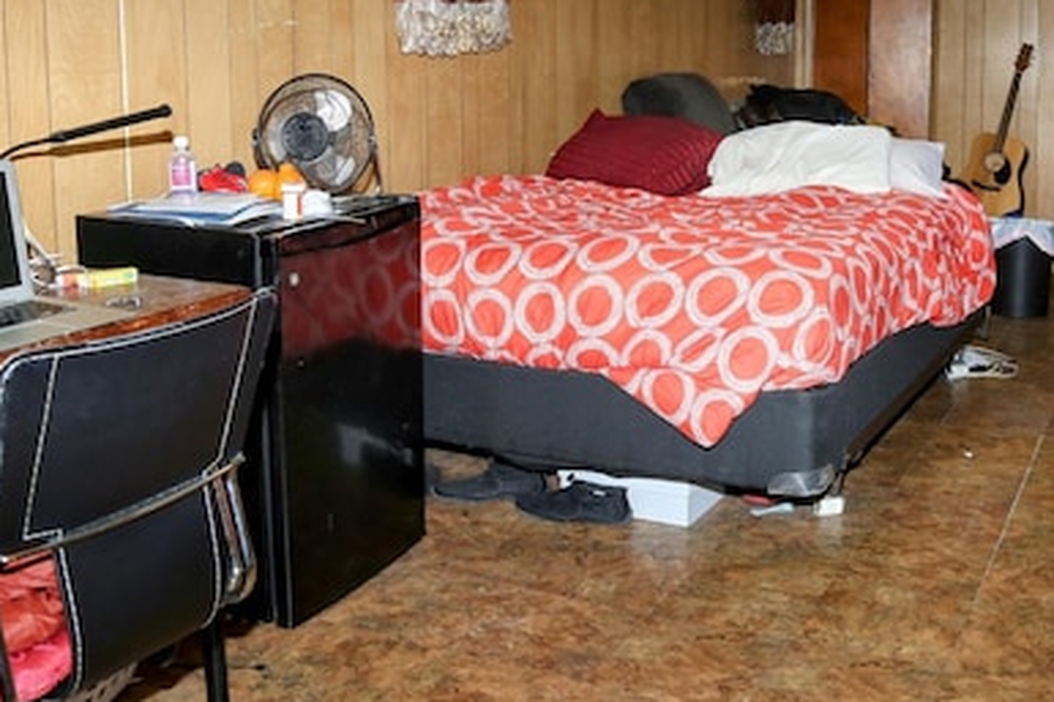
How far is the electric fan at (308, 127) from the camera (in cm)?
317.8
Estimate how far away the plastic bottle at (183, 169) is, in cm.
293.8
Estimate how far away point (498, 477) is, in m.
3.54
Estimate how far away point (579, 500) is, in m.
3.38
